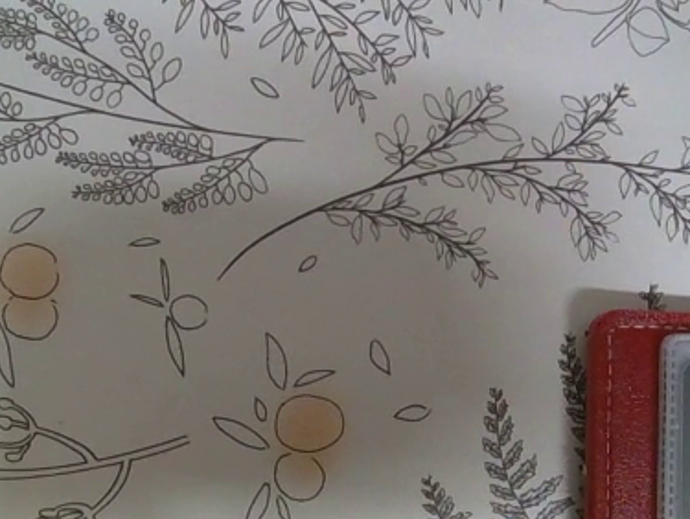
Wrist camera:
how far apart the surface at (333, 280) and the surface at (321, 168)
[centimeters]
~2.1 cm
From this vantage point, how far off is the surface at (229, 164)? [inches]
The depth is 5.3 in.
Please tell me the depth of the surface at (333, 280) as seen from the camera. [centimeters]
Depth: 13.5 cm.
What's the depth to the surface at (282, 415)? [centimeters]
I'd say 13.2 cm.
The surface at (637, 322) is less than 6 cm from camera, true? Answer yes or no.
No
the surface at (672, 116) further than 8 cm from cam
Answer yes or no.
Yes
